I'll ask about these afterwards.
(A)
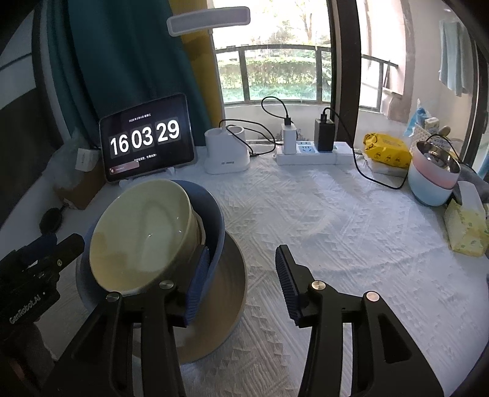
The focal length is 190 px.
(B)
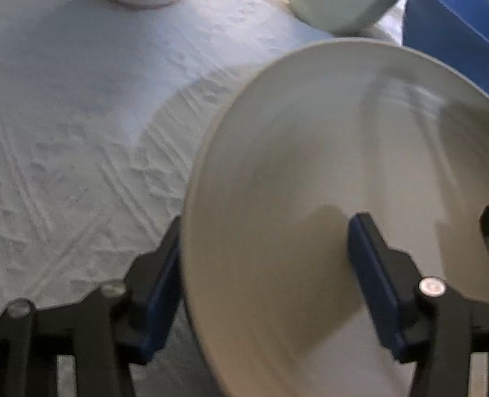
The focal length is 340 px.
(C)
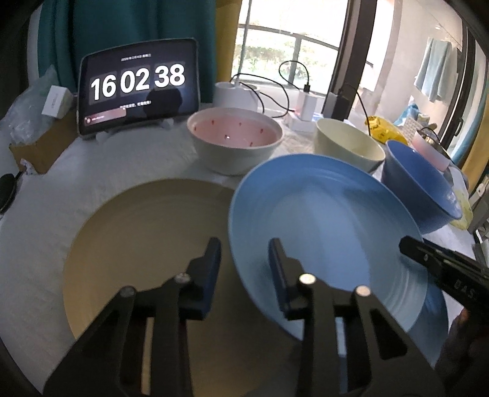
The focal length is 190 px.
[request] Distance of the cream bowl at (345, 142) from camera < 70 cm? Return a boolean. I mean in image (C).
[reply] True
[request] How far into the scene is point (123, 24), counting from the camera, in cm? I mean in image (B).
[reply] Approximately 20.4 cm.
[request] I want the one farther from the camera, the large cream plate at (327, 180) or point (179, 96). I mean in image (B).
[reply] My answer is point (179, 96).
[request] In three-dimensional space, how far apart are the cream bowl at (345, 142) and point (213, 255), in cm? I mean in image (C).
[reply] About 28.9 cm, straight-line.
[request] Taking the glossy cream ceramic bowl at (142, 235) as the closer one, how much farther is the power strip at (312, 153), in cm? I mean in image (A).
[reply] Roughly 20.7 cm farther from the camera.
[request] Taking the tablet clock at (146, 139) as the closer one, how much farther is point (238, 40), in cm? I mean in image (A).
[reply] 91.2 cm more distance.
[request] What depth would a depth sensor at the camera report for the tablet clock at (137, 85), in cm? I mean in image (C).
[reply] Maybe 25.6 cm.
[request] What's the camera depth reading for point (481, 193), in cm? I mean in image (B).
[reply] 15.2 cm.
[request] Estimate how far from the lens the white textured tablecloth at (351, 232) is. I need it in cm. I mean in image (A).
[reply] About 24.5 cm from the camera.
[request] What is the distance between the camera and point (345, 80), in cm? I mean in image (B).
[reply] Point (345, 80) sits about 15.0 cm away.
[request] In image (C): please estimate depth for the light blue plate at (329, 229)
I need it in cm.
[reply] Around 16.6 cm.
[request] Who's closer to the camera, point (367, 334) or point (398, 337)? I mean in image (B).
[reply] Looks like point (398, 337).
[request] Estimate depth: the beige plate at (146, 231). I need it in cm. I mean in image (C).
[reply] Approximately 15.5 cm.
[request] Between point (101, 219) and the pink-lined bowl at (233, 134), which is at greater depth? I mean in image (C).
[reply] Looks like the pink-lined bowl at (233, 134).
